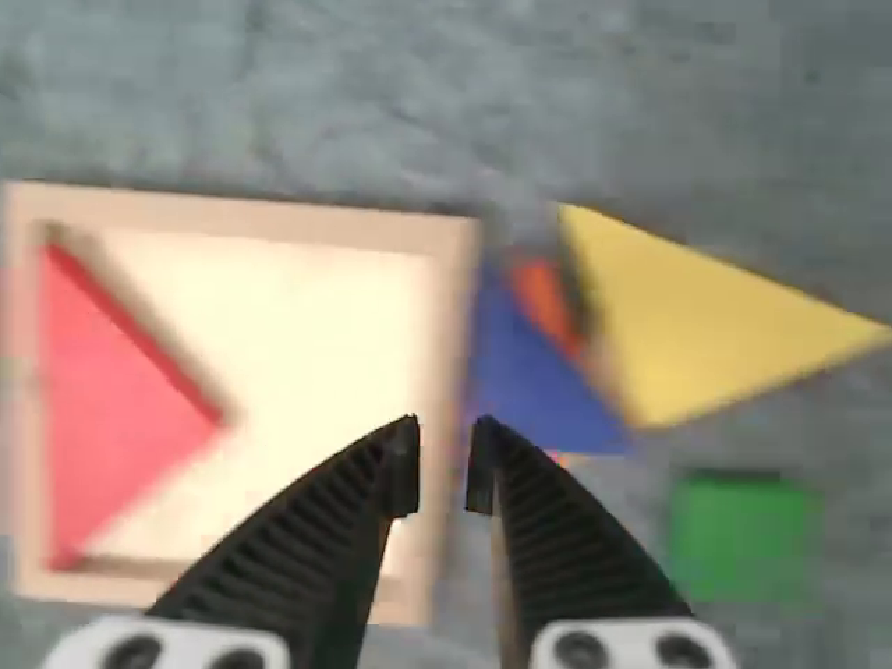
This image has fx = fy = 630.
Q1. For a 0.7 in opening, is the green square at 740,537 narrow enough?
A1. No

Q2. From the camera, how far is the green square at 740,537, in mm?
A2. I'd estimate 188 mm.

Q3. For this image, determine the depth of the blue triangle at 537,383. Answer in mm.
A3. Around 181 mm.

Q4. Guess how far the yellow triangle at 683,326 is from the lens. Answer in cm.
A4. Its depth is about 17.8 cm.

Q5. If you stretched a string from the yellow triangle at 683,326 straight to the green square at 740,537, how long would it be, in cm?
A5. approx 6.6 cm

